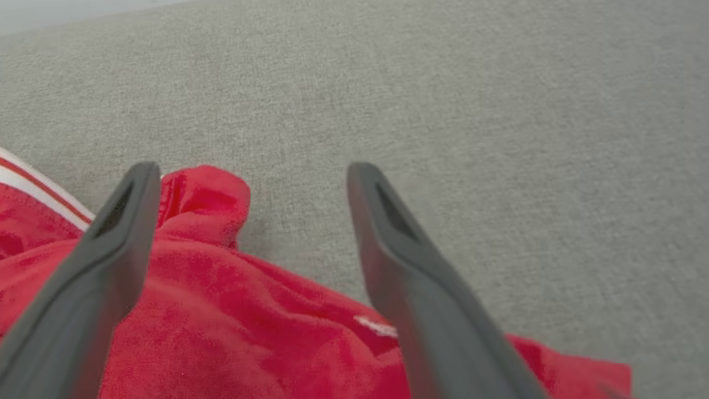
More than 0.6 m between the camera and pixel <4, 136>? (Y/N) N
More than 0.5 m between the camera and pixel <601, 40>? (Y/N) N
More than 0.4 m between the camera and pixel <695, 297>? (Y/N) N
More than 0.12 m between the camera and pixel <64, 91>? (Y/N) Y
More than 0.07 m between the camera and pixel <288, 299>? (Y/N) Y
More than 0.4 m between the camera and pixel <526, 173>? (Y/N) N
